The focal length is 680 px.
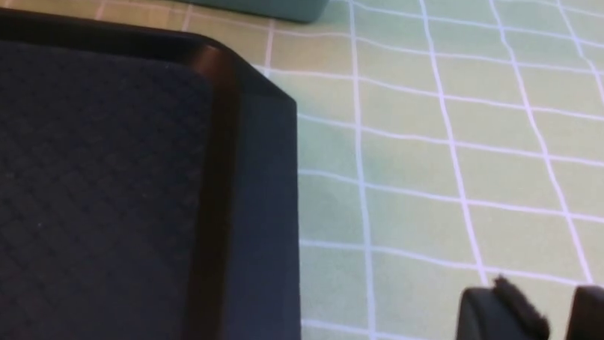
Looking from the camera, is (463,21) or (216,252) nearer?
(216,252)

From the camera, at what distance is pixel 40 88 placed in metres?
0.316

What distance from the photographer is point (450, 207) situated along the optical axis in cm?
29.6

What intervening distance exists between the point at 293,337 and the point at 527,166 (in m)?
0.156

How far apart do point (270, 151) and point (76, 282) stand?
93mm

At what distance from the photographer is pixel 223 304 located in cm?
23.2

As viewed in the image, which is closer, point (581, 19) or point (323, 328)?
point (323, 328)

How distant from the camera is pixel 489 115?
346mm

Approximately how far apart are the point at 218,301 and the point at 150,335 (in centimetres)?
2.6

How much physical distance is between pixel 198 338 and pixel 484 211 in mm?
137

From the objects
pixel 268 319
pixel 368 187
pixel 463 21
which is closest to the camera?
pixel 268 319

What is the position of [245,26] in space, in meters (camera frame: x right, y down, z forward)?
(-0.032, -0.080, 0.377)

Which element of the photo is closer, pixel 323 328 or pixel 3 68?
pixel 323 328

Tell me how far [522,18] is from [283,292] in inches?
10.60

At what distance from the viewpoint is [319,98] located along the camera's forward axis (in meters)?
0.338

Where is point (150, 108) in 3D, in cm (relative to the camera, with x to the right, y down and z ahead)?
(-7.1, -2.9, 31.5)

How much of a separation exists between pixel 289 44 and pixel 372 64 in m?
0.047

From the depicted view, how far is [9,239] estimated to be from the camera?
0.831 feet

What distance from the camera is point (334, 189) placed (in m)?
0.294

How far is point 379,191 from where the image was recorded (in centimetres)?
29.7

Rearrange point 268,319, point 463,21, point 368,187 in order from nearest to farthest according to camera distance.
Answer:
point 268,319
point 368,187
point 463,21

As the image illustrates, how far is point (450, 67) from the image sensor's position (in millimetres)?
374

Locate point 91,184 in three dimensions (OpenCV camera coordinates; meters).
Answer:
(-0.086, 0.006, 0.278)
